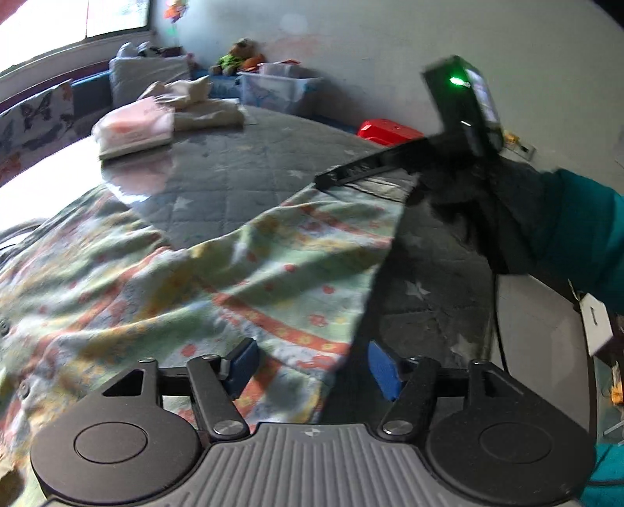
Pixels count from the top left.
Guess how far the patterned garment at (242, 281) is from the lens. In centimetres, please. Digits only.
21
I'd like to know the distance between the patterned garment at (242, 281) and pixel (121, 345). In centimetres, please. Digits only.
10
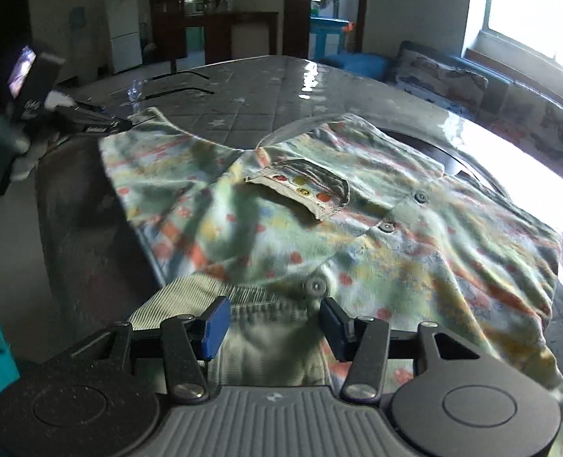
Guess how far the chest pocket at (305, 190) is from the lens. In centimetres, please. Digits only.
27
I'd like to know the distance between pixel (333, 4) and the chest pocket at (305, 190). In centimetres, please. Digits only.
441
